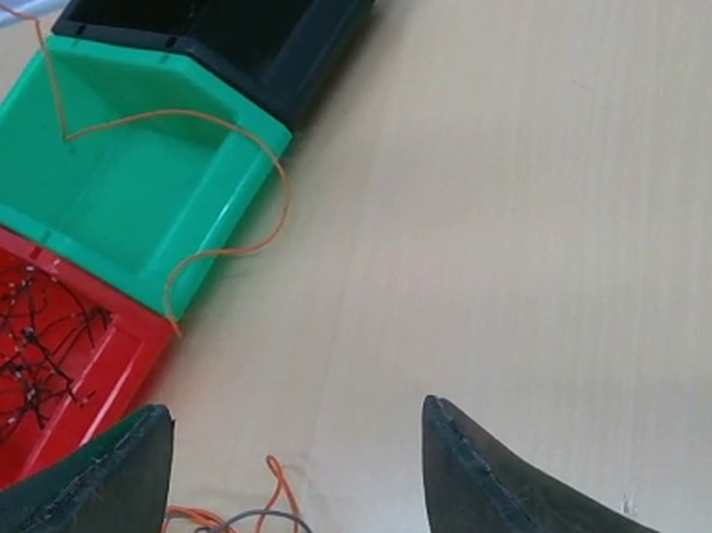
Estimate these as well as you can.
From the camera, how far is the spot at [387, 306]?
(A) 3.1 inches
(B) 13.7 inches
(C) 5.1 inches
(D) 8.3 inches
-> (B)
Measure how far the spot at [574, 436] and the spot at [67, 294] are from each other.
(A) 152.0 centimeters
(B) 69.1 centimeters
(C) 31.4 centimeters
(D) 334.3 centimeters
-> (C)
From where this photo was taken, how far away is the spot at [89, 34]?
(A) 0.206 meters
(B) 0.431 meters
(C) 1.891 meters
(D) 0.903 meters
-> (B)
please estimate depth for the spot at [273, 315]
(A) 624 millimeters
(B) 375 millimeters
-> (B)
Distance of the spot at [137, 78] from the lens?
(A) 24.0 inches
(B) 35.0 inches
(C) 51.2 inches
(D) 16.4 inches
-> (D)
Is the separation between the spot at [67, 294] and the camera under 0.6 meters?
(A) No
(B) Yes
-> (B)
